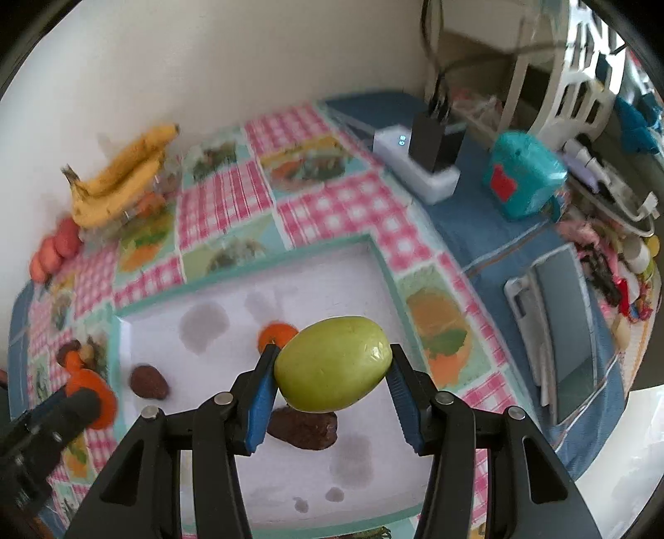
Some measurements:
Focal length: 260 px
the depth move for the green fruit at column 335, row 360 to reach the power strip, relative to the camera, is farther
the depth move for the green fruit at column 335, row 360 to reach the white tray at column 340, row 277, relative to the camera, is farther
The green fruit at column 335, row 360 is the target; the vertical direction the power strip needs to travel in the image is down.
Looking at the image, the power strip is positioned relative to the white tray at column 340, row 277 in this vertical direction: up.
